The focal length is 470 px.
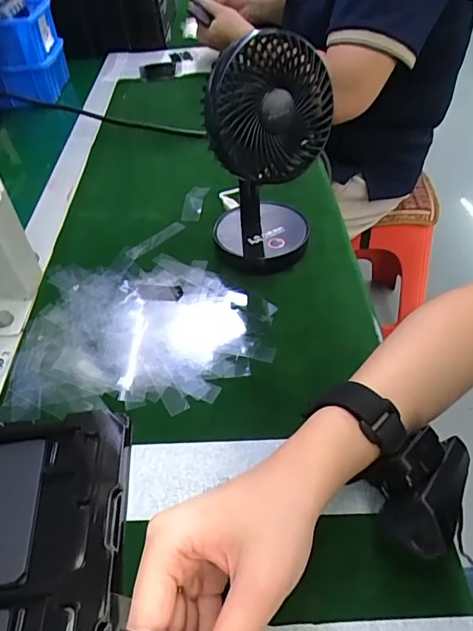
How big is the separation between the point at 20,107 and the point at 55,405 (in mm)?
596

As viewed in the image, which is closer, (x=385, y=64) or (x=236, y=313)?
(x=236, y=313)

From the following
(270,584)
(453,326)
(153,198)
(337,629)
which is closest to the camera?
(270,584)

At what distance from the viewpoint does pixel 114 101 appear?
81.8cm

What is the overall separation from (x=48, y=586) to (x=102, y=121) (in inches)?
24.82

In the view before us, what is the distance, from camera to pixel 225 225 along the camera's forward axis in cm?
47.0

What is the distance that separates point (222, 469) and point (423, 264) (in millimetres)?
1141

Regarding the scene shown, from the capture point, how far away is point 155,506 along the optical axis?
29.8 cm

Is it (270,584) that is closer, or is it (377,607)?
(270,584)

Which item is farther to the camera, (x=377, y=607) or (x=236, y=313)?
(x=236, y=313)

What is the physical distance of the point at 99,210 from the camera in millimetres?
548

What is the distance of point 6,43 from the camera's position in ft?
2.339

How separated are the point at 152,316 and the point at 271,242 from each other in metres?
0.132

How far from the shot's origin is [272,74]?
50.3 cm

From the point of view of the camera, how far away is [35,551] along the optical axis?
27.9cm

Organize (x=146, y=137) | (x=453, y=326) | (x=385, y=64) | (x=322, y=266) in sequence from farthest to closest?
1. (x=385, y=64)
2. (x=146, y=137)
3. (x=322, y=266)
4. (x=453, y=326)

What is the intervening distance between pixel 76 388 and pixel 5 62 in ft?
2.057

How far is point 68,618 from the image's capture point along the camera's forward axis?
0.250 metres

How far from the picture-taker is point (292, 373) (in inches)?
14.74

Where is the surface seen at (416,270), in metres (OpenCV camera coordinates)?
(0.496, -0.123, 1.308)

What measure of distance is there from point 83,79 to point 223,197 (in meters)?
0.761

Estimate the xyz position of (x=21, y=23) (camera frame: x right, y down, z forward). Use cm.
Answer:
(-31.4, -42.6, 69.3)

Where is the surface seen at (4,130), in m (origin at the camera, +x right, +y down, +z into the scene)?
(-0.379, -0.303, 0.777)
